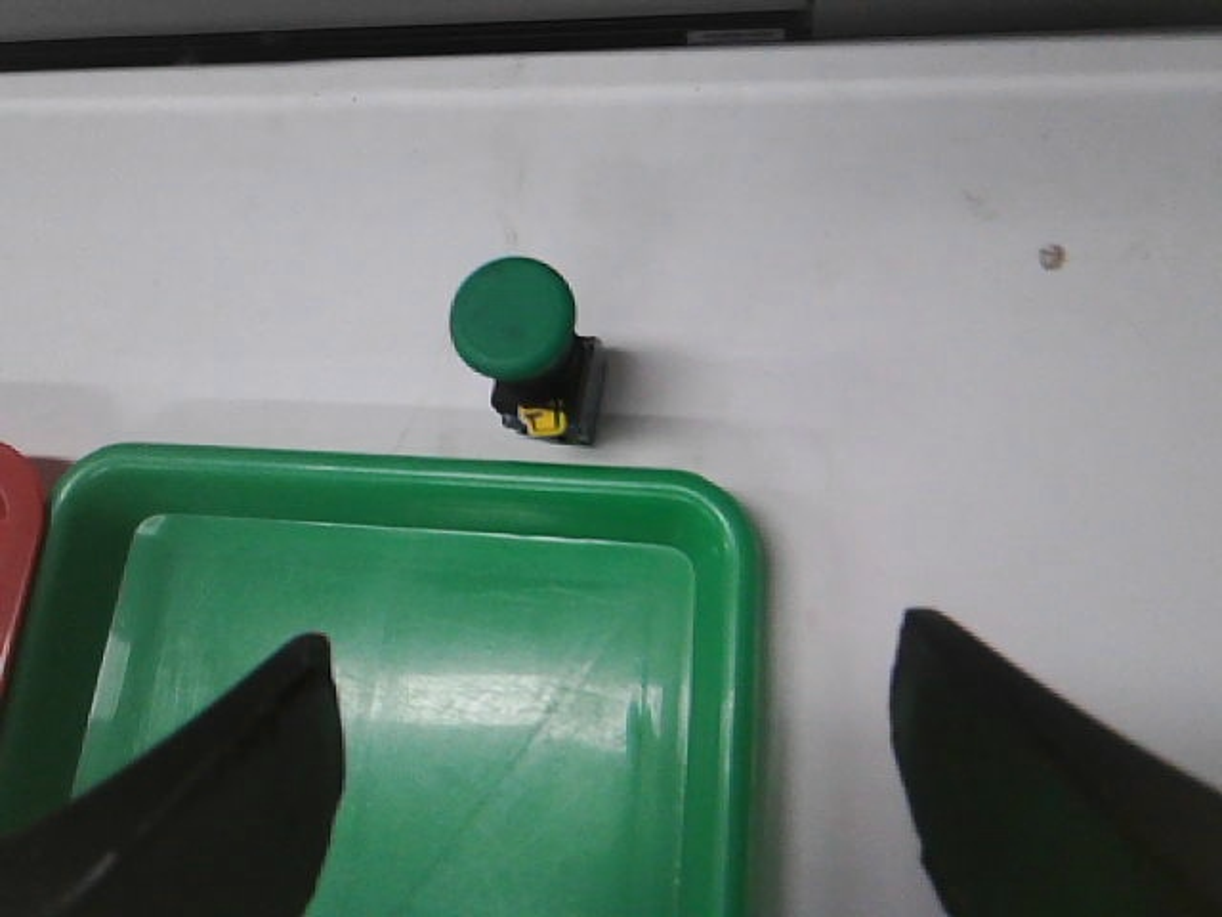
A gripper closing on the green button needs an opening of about 1.4 inches.
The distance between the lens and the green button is 10.9 inches.
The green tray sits 12.7 inches from the camera.
